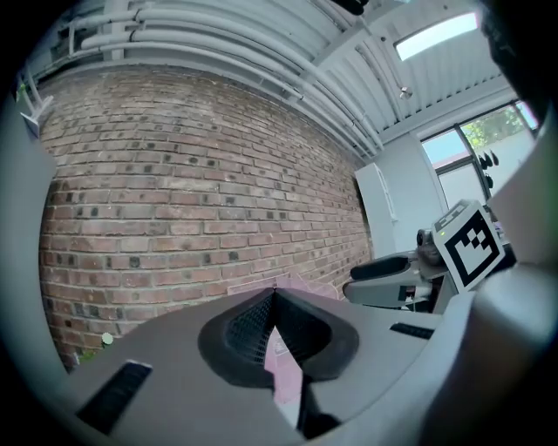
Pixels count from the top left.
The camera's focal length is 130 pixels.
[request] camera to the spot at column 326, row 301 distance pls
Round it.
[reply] Roughly 3 in.
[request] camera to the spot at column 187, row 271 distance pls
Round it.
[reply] Roughly 16 in.
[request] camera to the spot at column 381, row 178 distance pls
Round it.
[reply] Roughly 50 in.
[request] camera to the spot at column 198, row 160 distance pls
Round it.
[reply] Roughly 20 in.
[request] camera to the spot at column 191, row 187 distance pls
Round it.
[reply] Roughly 18 in.
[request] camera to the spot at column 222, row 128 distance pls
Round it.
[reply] Roughly 23 in.
